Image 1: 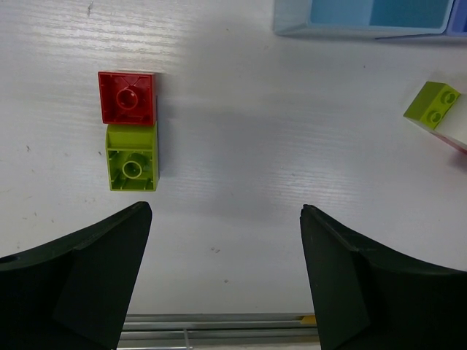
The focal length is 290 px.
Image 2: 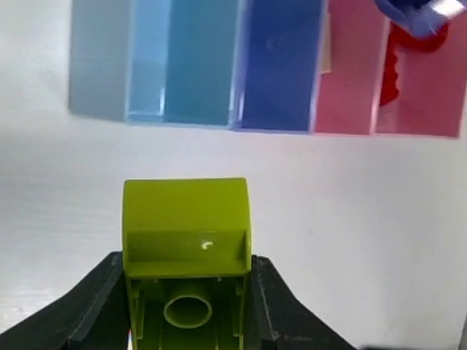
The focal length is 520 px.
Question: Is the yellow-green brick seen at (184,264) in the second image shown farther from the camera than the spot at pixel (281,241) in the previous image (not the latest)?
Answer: no

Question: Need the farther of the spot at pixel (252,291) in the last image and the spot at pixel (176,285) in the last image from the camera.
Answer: the spot at pixel (176,285) in the last image

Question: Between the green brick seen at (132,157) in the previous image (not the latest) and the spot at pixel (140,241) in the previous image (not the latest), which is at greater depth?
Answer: the green brick seen at (132,157) in the previous image (not the latest)

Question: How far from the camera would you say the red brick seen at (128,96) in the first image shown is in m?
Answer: 0.182 metres

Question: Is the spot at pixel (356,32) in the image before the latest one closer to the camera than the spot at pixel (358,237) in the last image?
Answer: yes

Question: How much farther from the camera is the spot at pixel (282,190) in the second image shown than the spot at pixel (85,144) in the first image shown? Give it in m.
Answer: 0.247 metres

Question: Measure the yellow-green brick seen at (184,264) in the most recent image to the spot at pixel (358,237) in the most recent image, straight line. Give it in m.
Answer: 0.457 metres

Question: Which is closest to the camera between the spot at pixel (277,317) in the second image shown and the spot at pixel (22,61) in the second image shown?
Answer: the spot at pixel (277,317) in the second image shown

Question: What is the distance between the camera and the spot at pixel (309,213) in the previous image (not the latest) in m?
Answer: 0.127 metres

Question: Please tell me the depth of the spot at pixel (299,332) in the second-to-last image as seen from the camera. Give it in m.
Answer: 0.334 metres

